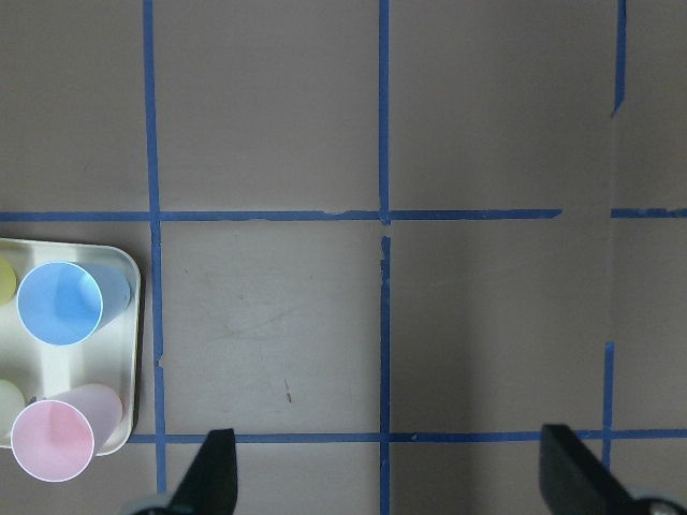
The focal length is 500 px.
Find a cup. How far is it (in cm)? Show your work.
Location: (60, 431)
Endpoints: (55, 395), (82, 470)
Span in pixels = √((82 - 55)² + (470 - 395)²) = 80 px
True span ≈ 7.5 cm
Distance from the camera = focal length × true span / span in pixels = 500 × 7.5 / 80 = 46.9 cm
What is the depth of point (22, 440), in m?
0.453
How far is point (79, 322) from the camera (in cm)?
49.2
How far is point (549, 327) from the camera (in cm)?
53.2
